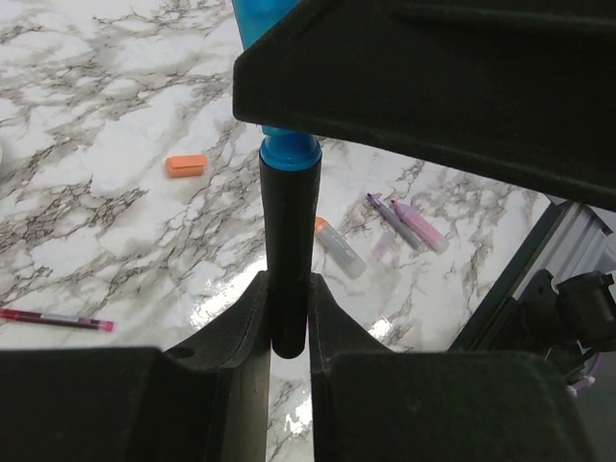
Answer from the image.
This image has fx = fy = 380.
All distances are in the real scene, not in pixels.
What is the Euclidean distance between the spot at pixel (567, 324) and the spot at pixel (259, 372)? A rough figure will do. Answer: 50 cm
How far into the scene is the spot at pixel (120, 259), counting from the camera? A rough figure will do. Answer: 38 cm
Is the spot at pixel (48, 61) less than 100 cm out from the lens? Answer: yes
